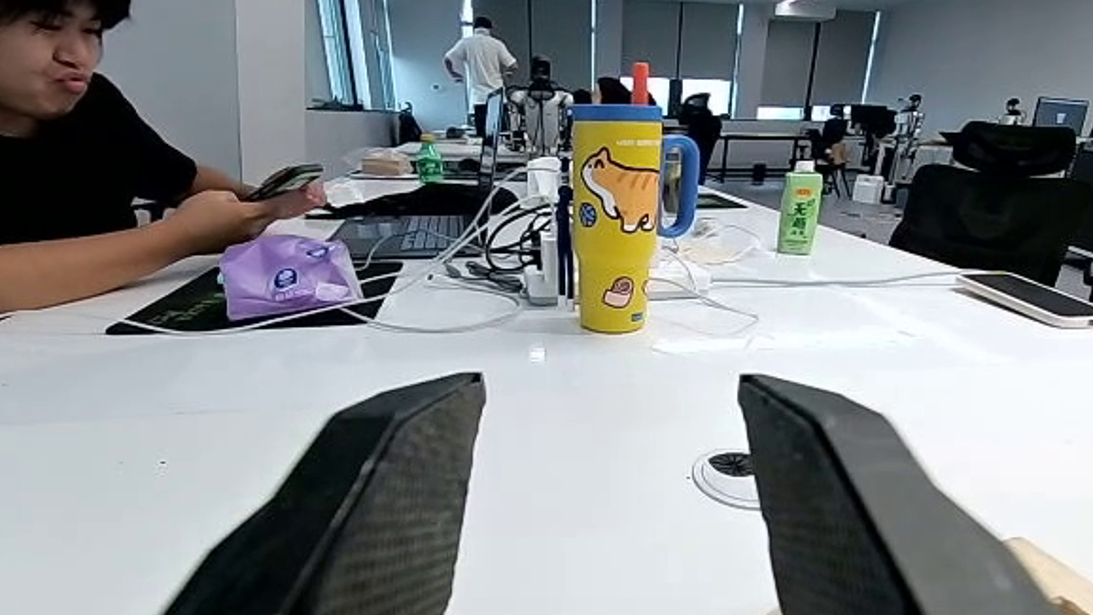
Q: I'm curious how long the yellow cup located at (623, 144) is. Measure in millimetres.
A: roughly 206 millimeters
